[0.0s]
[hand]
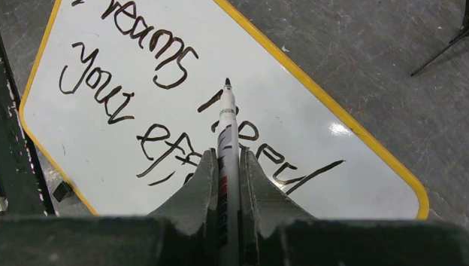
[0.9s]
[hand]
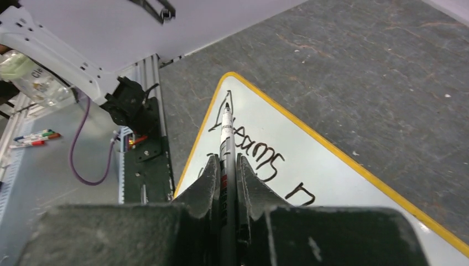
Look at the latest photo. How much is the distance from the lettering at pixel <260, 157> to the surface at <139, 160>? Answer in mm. From the lettering at pixel <260, 157> to the surface at <139, 160> it is 366 millimeters.
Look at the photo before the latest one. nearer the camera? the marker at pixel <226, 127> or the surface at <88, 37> Weighing the marker at pixel <226, 127> against the surface at <88, 37> for camera distance, the nearer is the marker at pixel <226, 127>.
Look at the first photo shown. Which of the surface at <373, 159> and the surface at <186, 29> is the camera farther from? Seen from the camera, of the surface at <373, 159> and the surface at <186, 29> the further one is the surface at <186, 29>.
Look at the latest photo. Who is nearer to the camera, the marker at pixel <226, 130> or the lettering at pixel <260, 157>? Of the marker at pixel <226, 130> and the lettering at pixel <260, 157>, the shallower in depth is the marker.
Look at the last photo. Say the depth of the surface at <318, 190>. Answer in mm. Looking through the camera, the surface at <318, 190> is about 242 millimeters away.
